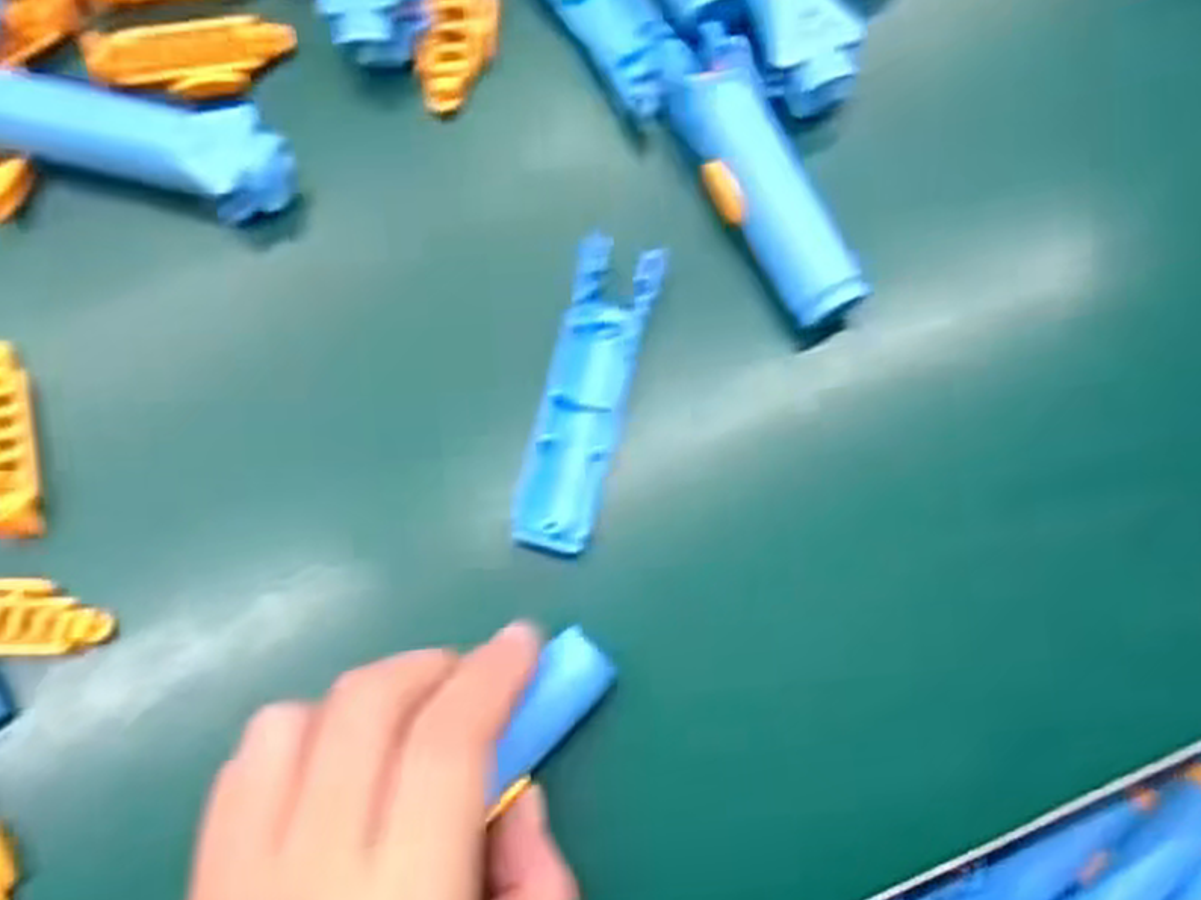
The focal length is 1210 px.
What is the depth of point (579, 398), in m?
0.293
